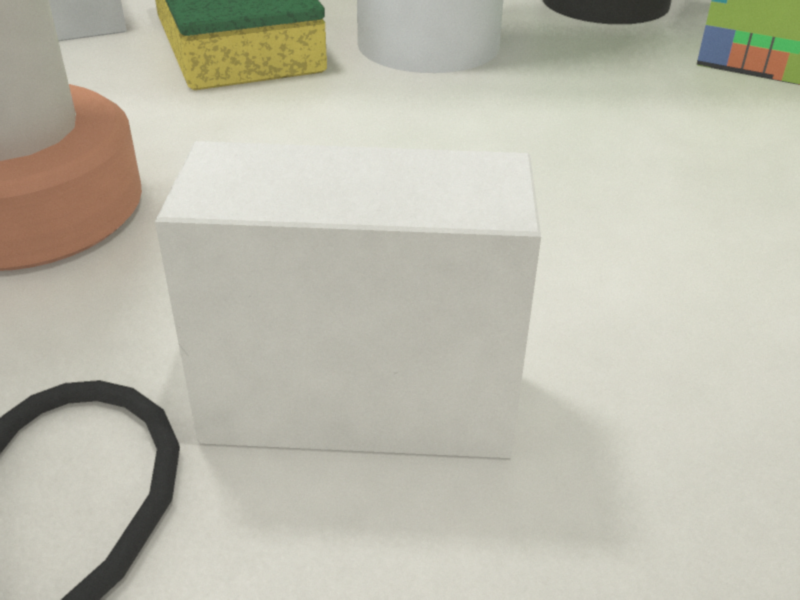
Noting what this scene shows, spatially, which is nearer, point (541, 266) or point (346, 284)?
point (346, 284)

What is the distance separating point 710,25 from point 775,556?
304 millimetres

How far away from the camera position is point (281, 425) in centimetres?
23.4

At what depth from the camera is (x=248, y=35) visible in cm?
41.0

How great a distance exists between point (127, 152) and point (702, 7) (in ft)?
1.19

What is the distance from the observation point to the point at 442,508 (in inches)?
8.86

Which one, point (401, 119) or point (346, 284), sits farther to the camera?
point (401, 119)

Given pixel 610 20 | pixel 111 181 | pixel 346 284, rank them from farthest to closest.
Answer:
1. pixel 610 20
2. pixel 111 181
3. pixel 346 284

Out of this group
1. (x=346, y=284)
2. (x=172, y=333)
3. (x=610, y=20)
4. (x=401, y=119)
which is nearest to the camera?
(x=346, y=284)

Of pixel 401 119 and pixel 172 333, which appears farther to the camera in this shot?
pixel 401 119

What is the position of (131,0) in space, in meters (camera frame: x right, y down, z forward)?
(-0.158, -0.177, 0.513)

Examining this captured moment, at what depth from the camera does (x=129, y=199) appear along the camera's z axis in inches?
12.67

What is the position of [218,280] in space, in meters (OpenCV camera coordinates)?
(-0.043, -0.005, 0.205)

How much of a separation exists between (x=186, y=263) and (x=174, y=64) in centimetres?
27.2

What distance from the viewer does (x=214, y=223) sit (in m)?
0.20

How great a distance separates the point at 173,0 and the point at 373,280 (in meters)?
0.28

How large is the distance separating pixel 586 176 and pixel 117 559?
0.24 m

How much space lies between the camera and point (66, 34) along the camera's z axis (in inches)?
18.19

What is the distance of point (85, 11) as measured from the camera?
459mm

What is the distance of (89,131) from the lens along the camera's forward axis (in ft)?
1.02

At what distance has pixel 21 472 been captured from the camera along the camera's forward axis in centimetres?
23.3

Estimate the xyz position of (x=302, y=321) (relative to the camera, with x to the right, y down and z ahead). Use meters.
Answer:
(-0.024, 0.005, 0.211)

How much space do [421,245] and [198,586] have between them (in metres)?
0.10
